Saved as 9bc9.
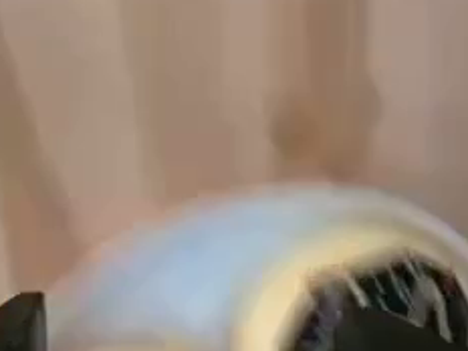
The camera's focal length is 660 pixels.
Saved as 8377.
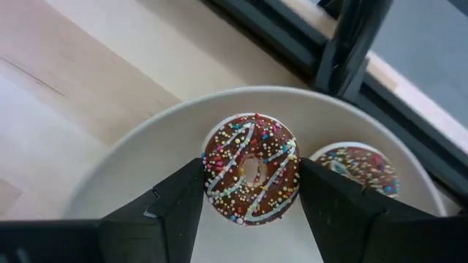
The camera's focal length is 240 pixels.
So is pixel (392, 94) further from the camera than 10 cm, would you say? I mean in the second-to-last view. yes
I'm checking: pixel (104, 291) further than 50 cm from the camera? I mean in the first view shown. no
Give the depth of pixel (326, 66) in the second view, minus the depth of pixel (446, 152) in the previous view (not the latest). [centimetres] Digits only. -11.8
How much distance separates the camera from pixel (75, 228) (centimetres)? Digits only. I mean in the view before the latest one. 20.6
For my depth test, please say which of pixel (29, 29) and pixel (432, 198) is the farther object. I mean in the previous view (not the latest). pixel (432, 198)
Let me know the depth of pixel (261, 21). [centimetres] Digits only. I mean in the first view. 20.4
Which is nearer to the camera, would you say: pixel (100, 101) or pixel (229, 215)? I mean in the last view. pixel (229, 215)
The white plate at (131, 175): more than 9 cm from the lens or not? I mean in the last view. yes
